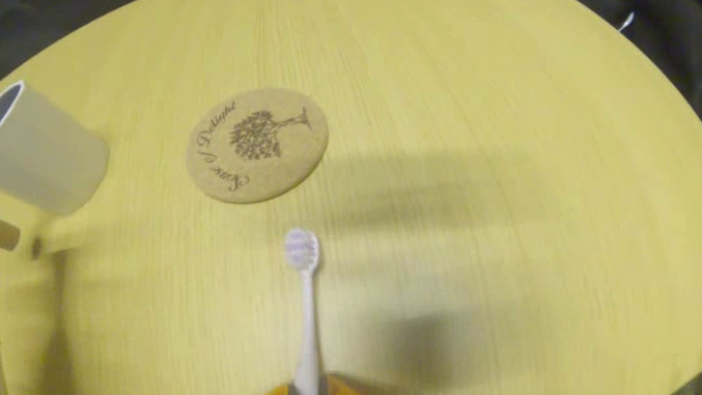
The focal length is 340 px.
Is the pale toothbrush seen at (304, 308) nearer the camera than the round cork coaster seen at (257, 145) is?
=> yes
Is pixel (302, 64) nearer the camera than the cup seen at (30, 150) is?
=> no
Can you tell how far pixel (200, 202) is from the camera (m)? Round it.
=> 0.20 m
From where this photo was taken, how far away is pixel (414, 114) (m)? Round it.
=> 0.22 m
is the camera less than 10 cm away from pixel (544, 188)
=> no
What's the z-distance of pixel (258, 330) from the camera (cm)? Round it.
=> 16 cm
